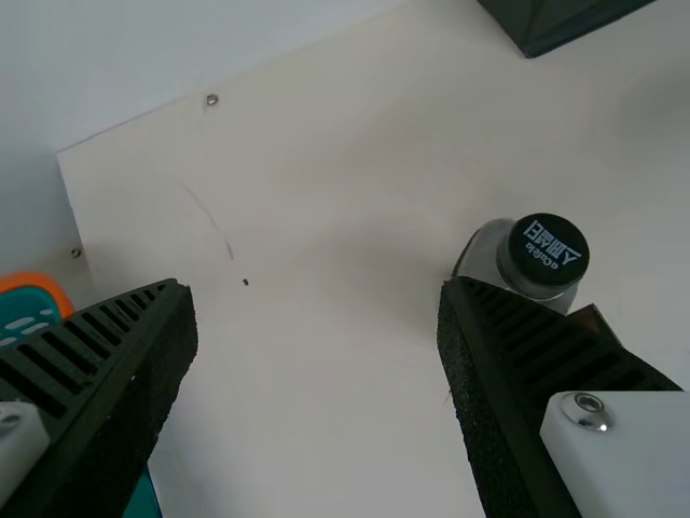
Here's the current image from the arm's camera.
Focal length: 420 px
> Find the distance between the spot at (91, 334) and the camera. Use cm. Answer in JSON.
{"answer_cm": 9.0}
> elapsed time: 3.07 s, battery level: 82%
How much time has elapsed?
3.07 s
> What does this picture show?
Two black, ridged gripper fingers reach over a pale surface, with a black-capped bottle by the right finger, a teal and orange object at the left edge and a dark object at the top.
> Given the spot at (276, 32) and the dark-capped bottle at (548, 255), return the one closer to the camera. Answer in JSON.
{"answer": "dark-capped bottle at (548, 255)"}
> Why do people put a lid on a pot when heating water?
A lid keeps the heat in, so the water boils sooner.
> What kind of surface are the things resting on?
A plain whitish board or tabletop
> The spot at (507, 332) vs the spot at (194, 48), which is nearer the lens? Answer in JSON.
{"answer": "spot at (507, 332)"}
